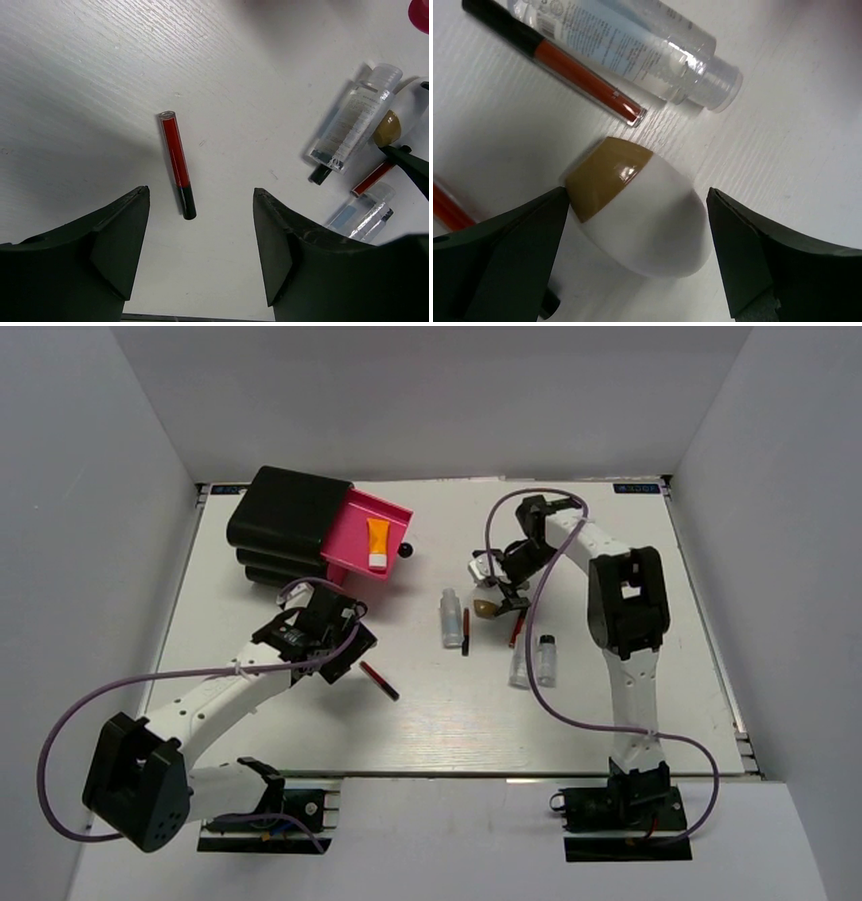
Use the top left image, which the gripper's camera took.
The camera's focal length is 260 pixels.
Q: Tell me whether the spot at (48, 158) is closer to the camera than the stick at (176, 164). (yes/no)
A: Yes.
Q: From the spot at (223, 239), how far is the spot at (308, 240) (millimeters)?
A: Approximately 232 millimeters.
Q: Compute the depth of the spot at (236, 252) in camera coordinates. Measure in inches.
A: Approximately 12.5 inches.
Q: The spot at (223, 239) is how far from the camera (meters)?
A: Approximately 0.298 meters.
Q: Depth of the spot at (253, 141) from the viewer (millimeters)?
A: Approximately 256 millimeters.
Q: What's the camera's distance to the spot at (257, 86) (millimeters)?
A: Approximately 232 millimeters.
